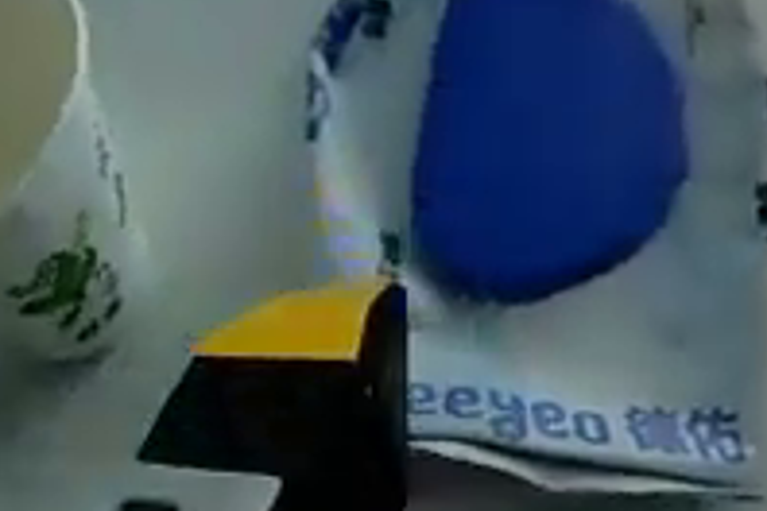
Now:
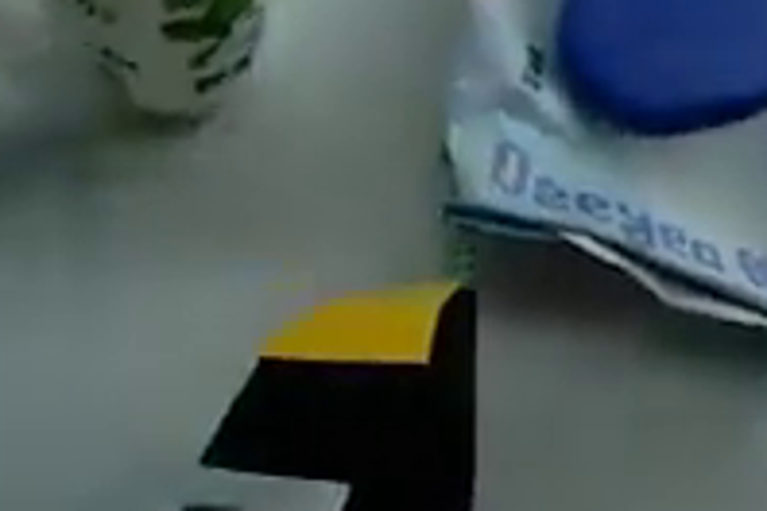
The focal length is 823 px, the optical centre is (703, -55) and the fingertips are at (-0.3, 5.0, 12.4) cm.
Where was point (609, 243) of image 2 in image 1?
[480, 443]
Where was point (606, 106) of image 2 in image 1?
[468, 282]
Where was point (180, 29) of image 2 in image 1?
[36, 307]
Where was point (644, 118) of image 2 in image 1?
[509, 286]
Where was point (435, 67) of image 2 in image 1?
[294, 275]
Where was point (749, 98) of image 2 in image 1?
[623, 238]
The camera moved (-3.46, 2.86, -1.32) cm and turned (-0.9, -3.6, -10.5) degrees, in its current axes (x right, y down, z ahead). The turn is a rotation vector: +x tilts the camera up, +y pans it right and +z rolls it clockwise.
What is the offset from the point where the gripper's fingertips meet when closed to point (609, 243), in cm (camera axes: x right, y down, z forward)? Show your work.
Same point in image 1: (480, 443)
Lens distortion: too large to triangulate
Estimated depth ≈ 15.9 cm
Right of the camera ≈ -1.9 cm
Down from the camera ≈ 6.1 cm
Offset = (right, down, depth) − fingertips = (-1.9, 6.1, 15.9) − (-0.3, 5.0, 12.4) = (-1.6, 1.1, 3.5) cm
If I closed now, would that point be between the fingertips? no
